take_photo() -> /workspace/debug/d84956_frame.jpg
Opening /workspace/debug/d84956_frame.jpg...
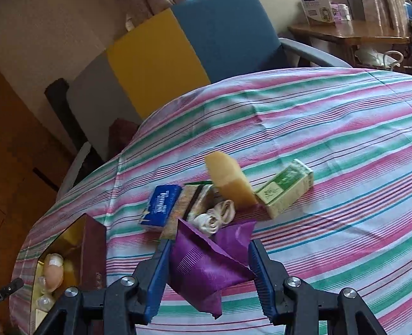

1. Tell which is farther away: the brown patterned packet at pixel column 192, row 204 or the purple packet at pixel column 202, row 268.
As for the brown patterned packet at pixel column 192, row 204 and the purple packet at pixel column 202, row 268, the farther away is the brown patterned packet.
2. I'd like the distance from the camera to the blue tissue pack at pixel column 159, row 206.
Seen from the camera, the blue tissue pack at pixel column 159, row 206 lies at a depth of 0.275 m.
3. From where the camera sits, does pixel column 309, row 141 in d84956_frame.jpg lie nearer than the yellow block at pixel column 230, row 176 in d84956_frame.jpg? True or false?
false
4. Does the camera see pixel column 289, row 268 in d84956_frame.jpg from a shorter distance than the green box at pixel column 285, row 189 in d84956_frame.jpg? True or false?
true
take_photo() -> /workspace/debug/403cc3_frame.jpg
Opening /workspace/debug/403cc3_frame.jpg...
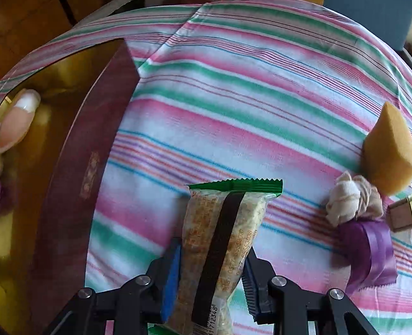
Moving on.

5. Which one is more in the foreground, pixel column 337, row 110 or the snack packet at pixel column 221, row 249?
Of pixel column 337, row 110 and the snack packet at pixel column 221, row 249, the lower depth value goes to the snack packet at pixel column 221, row 249.
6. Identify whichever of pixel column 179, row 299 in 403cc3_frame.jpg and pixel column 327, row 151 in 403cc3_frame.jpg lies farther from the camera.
In terms of distance to the camera, between pixel column 179, row 299 in 403cc3_frame.jpg and pixel column 327, row 151 in 403cc3_frame.jpg the larger belongs to pixel column 327, row 151 in 403cc3_frame.jpg.
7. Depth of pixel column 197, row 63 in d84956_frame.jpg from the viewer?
From where the picture was taken, pixel column 197, row 63 in d84956_frame.jpg is about 0.780 m away.
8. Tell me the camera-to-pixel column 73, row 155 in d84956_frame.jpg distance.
The distance between the lens and pixel column 73, row 155 in d84956_frame.jpg is 1.376 m.
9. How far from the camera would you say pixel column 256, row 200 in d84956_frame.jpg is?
The camera sees pixel column 256, row 200 in d84956_frame.jpg at a depth of 0.234 m.
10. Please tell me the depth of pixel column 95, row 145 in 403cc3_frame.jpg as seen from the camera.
From the lens, pixel column 95, row 145 in 403cc3_frame.jpg is about 0.132 m away.
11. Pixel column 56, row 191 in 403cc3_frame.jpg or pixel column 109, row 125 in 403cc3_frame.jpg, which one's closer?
Between pixel column 109, row 125 in 403cc3_frame.jpg and pixel column 56, row 191 in 403cc3_frame.jpg, the one that comes first in depth is pixel column 56, row 191 in 403cc3_frame.jpg.
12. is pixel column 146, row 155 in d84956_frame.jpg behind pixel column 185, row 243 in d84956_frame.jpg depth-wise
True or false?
true
